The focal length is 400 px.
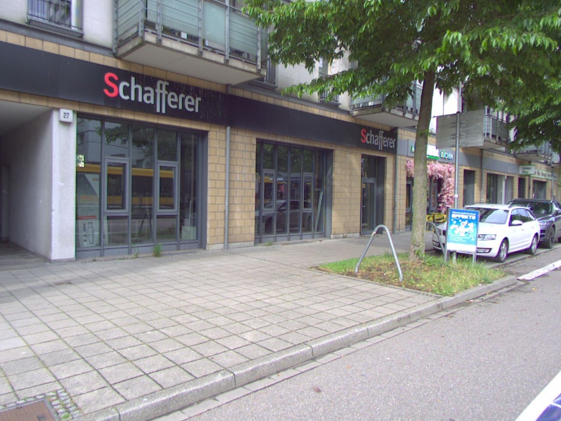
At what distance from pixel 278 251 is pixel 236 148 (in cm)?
288

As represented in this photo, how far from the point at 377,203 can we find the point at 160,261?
34.9ft

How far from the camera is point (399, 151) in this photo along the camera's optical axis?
17.0 m

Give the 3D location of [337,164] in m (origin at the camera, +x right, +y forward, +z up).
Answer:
(1.91, 14.10, 1.52)

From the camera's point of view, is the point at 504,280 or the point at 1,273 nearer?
the point at 1,273

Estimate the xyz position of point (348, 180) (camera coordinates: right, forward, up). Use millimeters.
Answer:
(2380, 14610, 1037)

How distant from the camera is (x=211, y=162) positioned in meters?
10.2

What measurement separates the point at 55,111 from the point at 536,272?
10.9 metres

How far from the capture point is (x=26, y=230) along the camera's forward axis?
354 inches

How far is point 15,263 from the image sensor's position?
7328 mm

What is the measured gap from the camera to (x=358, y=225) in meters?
15.1

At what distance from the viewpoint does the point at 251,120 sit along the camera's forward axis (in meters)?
10.9

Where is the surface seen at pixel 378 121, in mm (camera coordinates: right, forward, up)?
(3731, 15921, 3270)

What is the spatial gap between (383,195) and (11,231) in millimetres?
13008

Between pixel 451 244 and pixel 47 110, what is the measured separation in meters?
8.99

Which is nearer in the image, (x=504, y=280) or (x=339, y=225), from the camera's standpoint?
(x=504, y=280)

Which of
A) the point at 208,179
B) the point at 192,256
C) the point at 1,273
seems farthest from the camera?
the point at 208,179

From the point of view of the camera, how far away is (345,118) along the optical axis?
47.0ft

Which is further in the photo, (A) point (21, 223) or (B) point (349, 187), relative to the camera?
(B) point (349, 187)

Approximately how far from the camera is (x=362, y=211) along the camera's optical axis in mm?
16013

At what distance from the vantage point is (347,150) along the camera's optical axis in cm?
1447

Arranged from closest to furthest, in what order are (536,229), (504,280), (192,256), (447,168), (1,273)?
(1,273), (504,280), (192,256), (536,229), (447,168)

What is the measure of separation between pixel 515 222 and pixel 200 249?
28.3 feet
